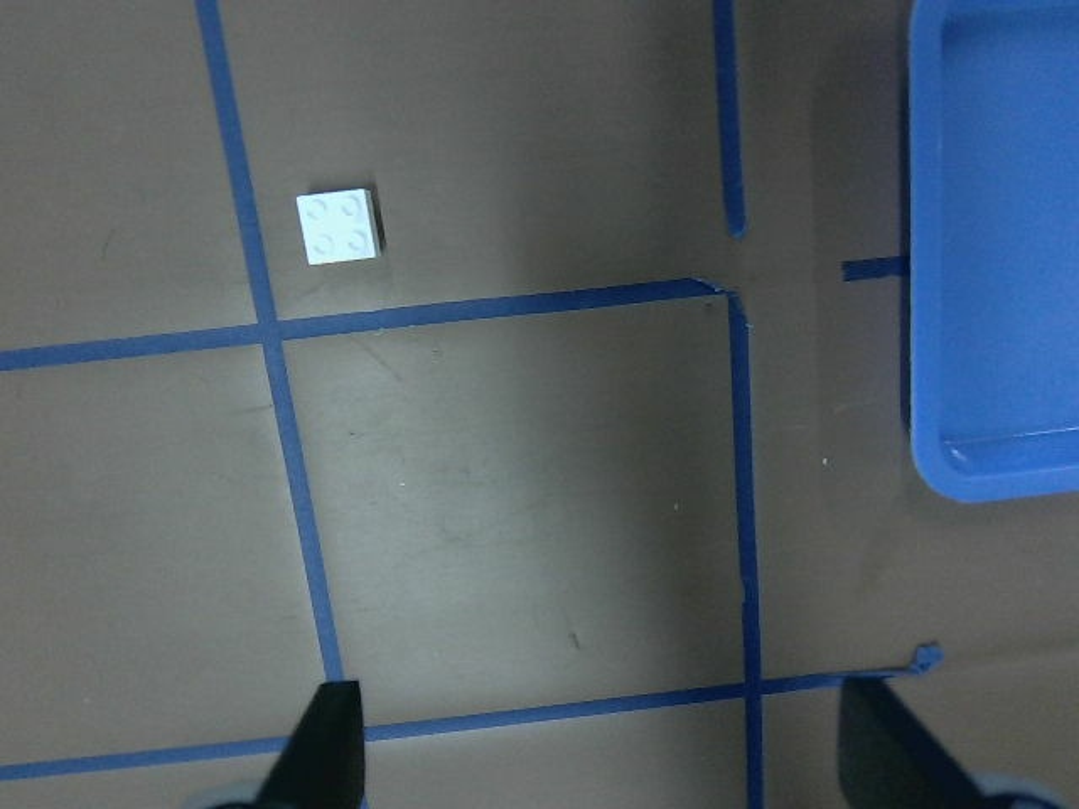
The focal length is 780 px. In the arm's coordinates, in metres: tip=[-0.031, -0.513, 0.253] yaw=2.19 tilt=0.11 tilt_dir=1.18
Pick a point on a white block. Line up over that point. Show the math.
White block: pixel (339, 218)
Where the gripper would land: (541, 415)
Error right in the image ~ -0.094 m
Error up in the image ~ 0.103 m
Image right, in the arm's axes = (cos(yaw), sin(yaw)) = (cos(2.19), sin(2.19)) = (-0.580, 0.814)
Image up, in the arm's axes = (-sin(yaw), cos(yaw)) = (-0.814, -0.580)
Move = error right * image right + error up * image up = -0.094 * (-0.580, 0.814) + 0.103 * (-0.814, -0.580) = (-0.029, -0.136) m
Target = tip + move = (-0.031, -0.513) + (-0.029, -0.136) = (-0.060, -0.649) m
Length of the move = sqrt((-0.029)**2 + (-0.136)**2) = 0.139 m
Lined up to begin with (within 0.02 m)? 0.139 >= 0.02, so no
